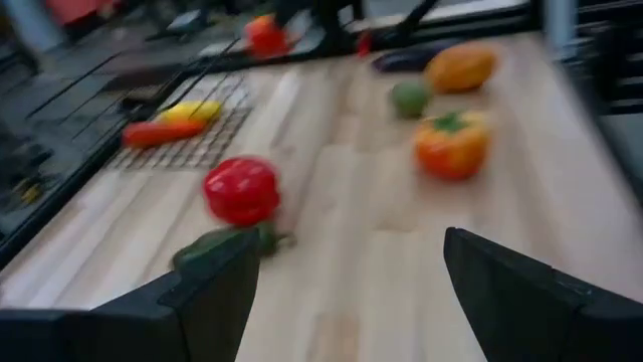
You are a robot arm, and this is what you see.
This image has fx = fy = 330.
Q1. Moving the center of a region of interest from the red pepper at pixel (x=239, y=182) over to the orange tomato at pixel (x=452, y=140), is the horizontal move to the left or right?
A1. right

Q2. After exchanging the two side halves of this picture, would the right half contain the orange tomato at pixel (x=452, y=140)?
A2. no

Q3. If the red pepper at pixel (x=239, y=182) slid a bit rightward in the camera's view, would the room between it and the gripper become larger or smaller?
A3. smaller

